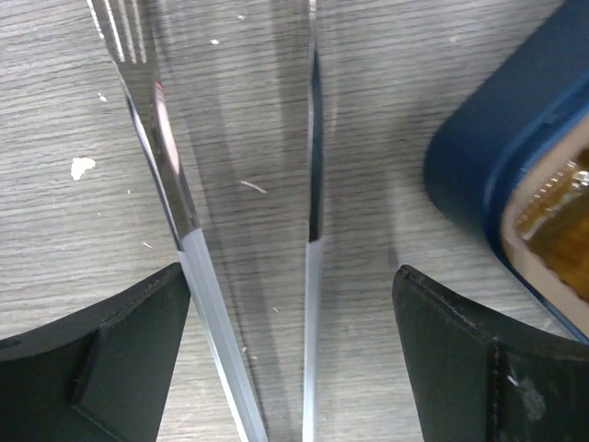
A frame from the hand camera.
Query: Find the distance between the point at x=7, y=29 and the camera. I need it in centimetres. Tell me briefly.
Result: About 13.6 centimetres.
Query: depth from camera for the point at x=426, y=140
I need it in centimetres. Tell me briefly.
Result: Around 14.1 centimetres.
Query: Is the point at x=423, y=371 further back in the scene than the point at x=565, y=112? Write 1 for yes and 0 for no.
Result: 1
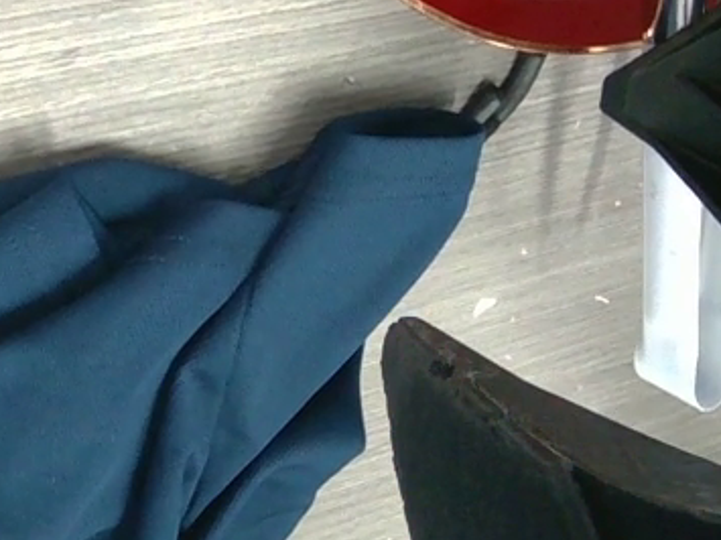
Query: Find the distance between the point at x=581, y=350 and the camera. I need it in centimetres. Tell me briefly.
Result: About 42.9 centimetres.
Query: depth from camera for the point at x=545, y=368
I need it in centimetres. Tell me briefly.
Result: Around 42.3 centimetres.
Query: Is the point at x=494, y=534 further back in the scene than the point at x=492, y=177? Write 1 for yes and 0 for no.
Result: 0
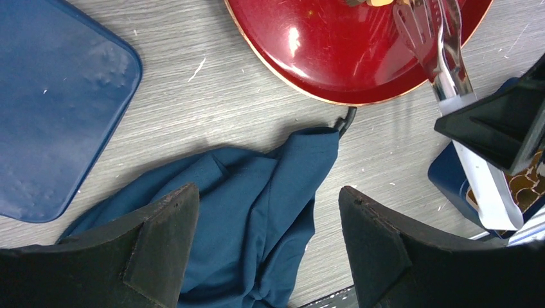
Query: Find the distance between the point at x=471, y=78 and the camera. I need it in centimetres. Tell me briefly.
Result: About 35.6 centimetres.
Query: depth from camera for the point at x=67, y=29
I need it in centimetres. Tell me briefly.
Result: Around 20.3 centimetres.
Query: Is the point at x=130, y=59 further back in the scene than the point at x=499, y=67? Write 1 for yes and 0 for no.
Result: 0
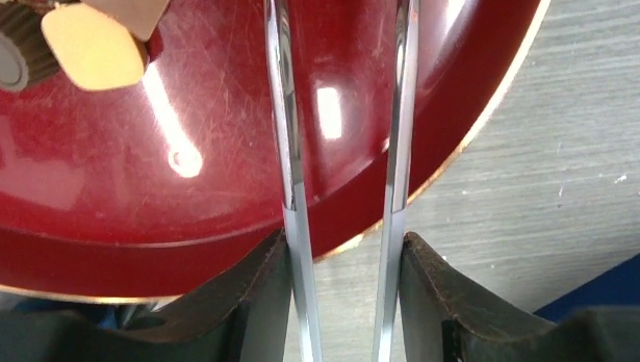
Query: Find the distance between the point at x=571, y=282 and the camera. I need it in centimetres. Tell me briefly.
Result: About 22.7 centimetres.
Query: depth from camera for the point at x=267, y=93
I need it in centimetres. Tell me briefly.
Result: Around 16.6 centimetres.
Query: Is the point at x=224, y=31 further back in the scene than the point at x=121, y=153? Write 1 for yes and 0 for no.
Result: 0
